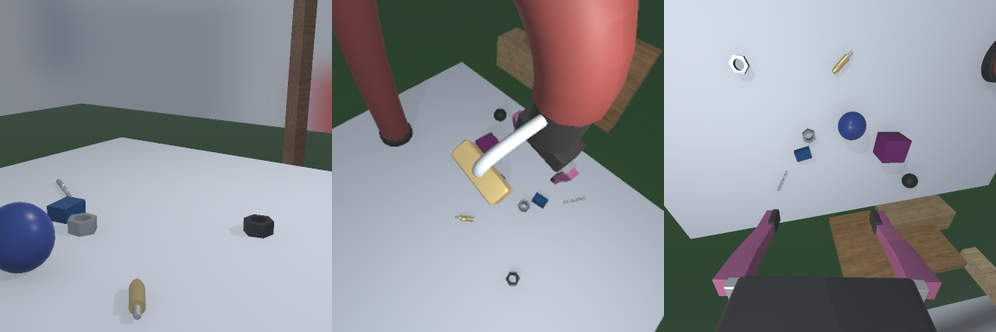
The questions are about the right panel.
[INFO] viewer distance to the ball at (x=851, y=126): 0.329 metres
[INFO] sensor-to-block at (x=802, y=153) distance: 0.380 metres
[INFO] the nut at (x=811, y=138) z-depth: 0.376 metres
